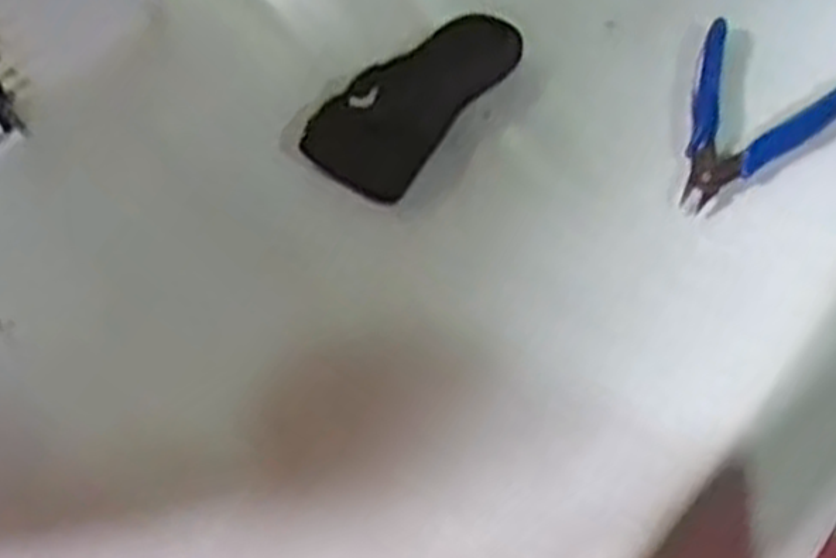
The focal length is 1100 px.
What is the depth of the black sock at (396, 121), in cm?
52.8
